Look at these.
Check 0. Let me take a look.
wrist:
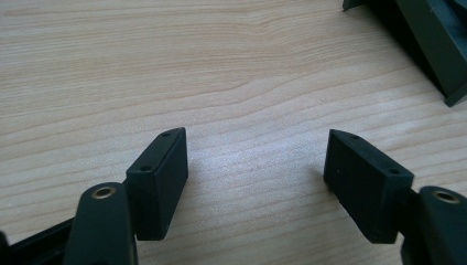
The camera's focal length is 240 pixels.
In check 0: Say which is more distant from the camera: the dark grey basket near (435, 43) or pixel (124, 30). pixel (124, 30)
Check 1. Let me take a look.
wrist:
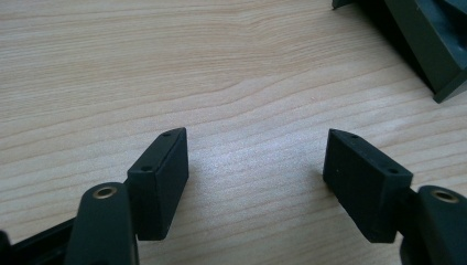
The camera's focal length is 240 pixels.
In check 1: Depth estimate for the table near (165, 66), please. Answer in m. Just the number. 0.144
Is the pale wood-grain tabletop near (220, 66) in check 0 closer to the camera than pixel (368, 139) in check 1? No
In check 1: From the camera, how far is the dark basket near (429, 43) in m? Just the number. 0.125
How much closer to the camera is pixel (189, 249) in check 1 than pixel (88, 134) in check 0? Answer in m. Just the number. 0.024
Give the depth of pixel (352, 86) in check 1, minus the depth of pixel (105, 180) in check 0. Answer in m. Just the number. 0.028
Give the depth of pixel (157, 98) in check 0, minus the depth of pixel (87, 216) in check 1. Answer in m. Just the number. 0.076
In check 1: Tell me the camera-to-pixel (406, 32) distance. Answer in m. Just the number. 0.134
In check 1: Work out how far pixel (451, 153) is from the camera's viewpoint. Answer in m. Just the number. 0.118
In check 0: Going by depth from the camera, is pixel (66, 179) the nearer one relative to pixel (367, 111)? Yes
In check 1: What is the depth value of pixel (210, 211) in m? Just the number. 0.104
